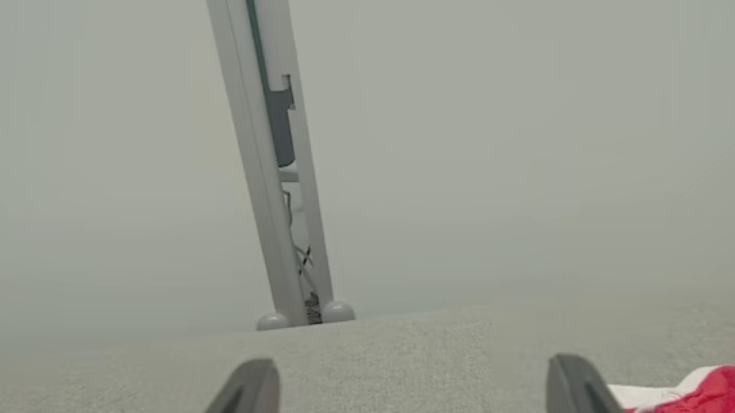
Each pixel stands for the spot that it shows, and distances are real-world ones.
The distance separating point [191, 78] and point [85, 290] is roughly 11 inches.
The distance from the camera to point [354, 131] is 29 inches.
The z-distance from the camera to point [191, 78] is 28 inches.
